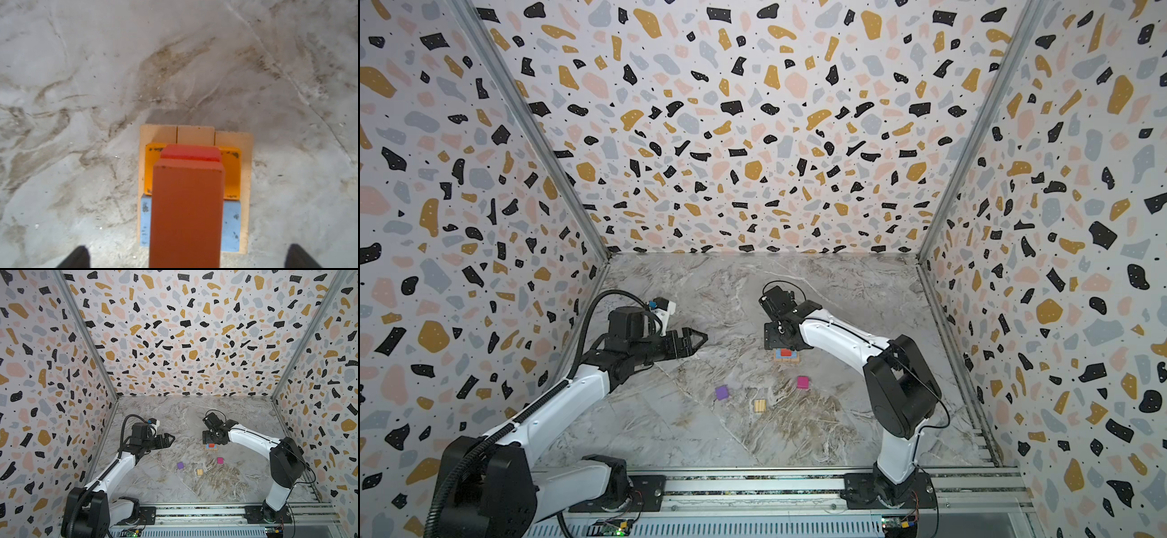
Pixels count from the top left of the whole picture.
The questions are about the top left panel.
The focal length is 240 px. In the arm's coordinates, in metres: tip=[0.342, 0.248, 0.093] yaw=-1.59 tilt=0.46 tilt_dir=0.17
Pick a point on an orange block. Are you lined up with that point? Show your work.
Orange block: at (232, 174)
Going straight down, the gripper lands at: (185, 258)
Gap right in the image ≈ 0.023 m
Gap up in the image ≈ 0.021 m
Image right, in the arm's axes = (cos(yaw), sin(yaw)) = (cos(-1.59), sin(-1.59)) = (-0.019, -1.000)
Image up, in the arm's axes = (-sin(yaw), cos(yaw)) = (1.000, -0.019)
Move = gap right * image right + gap up * image up = 0.023 * (-0.019, -1.000) + 0.021 * (1.000, -0.019) = (0.021, -0.023) m
Goal = tip + move = (0.342, 0.248) + (0.021, -0.023) = (0.363, 0.225) m
Distance to move = sqrt(0.021^2 + (-0.023)^2) = 0.031 m
Lined up (within 0.02 m)? 0.031 >= 0.02, so no
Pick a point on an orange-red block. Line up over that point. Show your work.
Orange-red block: at (185, 235)
Going straight down, the gripper lands at: (185, 258)
Gap right in the image ≈ 0.000 m
Gap up in the image ≈ 0.009 m
Image right, in the arm's axes = (cos(yaw), sin(yaw)) = (cos(-1.59), sin(-1.59)) = (-0.019, -1.000)
Image up, in the arm's axes = (-sin(yaw), cos(yaw)) = (1.000, -0.019)
Move = gap right * image right + gap up * image up = 0.000 * (-0.019, -1.000) + 0.009 * (1.000, -0.019) = (0.009, 0.000) m
Goal = tip + move = (0.342, 0.248) + (0.009, 0.000) = (0.351, 0.248) m
Distance to move = sqrt(0.009^2 + 0.000^2) = 0.009 m
Lined up before the move (within 0.02 m)? 0.009 < 0.02, so yes
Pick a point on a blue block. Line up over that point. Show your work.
Blue block: at (232, 230)
Going straight down, the gripper lands at: (185, 258)
Gap right in the image ≈ 0.023 m
Gap up in the image ≈ -0.010 m, ignoring height (the point only appears above the landing spot because of the viewpoint)
Image right, in the arm's axes = (cos(yaw), sin(yaw)) = (cos(-1.59), sin(-1.59)) = (-0.019, -1.000)
Image up, in the arm's axes = (-sin(yaw), cos(yaw)) = (1.000, -0.019)
Move = gap right * image right + gap up * image up = 0.023 * (-0.019, -1.000) + (-0.010) * (1.000, -0.019) = (-0.010, -0.023) m
Goal = tip + move = (0.342, 0.248) + (-0.010, -0.023) = (0.332, 0.225) m
Distance to move = sqrt((-0.010)^2 + (-0.023)^2) = 0.025 m
Lined up before the move (within 0.02 m)? 0.025 >= 0.02, so no
